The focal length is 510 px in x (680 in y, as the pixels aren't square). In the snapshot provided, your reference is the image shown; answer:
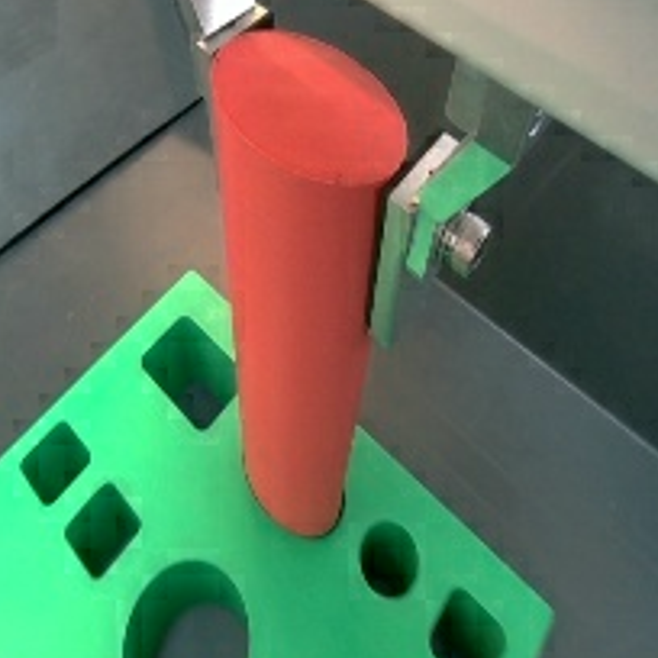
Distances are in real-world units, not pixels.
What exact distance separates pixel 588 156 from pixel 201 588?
0.26 m

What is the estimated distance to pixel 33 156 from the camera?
366 millimetres

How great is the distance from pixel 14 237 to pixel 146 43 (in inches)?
6.60

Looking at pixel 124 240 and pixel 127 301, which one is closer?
pixel 127 301

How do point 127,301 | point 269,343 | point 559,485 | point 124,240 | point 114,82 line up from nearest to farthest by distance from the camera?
point 269,343 < point 559,485 < point 127,301 < point 124,240 < point 114,82

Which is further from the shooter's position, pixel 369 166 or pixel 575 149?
pixel 575 149

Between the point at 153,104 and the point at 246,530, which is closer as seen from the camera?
the point at 246,530

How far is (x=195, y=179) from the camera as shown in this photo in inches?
15.94

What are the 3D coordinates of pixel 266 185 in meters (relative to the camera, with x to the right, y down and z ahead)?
(-0.014, -0.024, 0.111)

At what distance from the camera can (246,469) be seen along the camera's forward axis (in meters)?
0.22

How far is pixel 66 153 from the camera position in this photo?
0.38 metres

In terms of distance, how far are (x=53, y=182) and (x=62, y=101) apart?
0.05 meters

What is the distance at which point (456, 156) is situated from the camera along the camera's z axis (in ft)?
0.36

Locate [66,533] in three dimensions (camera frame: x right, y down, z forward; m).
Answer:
(-0.120, 0.070, 0.219)

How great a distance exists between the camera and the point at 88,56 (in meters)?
0.39

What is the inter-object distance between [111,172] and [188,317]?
0.597 ft

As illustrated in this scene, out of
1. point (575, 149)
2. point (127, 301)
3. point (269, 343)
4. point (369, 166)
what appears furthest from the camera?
point (127, 301)

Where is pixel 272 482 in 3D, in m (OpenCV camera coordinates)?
(-0.022, 0.044, 0.191)

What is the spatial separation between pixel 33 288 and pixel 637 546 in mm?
398

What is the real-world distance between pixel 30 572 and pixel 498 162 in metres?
0.22

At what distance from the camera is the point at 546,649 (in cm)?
25.7

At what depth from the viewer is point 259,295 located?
0.13 m

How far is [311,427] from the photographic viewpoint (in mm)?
164
